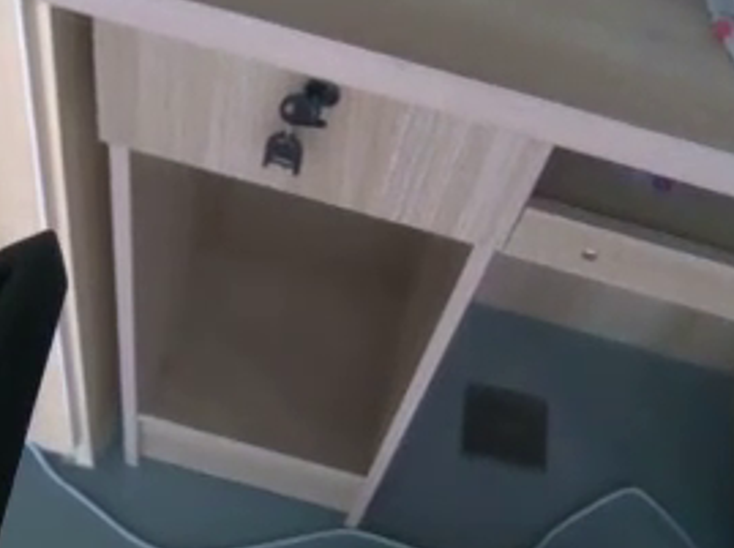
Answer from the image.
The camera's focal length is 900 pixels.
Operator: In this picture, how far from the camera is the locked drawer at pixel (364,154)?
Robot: The range from the camera to the locked drawer at pixel (364,154) is 58.0 cm.
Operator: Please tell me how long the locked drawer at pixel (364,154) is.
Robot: At its longest, the locked drawer at pixel (364,154) measures roughly 28.7 cm.
